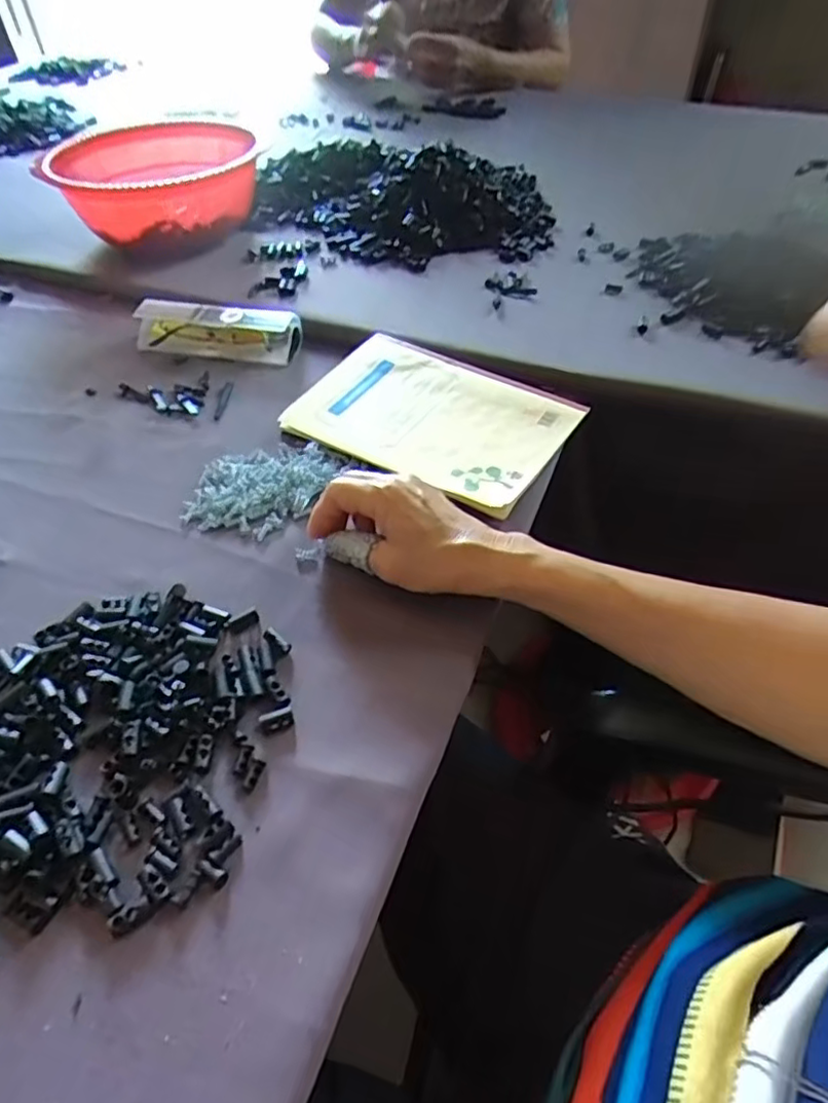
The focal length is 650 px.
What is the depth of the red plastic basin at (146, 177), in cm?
73.6
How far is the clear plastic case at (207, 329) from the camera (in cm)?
60.5
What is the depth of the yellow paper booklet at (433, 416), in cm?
51.3
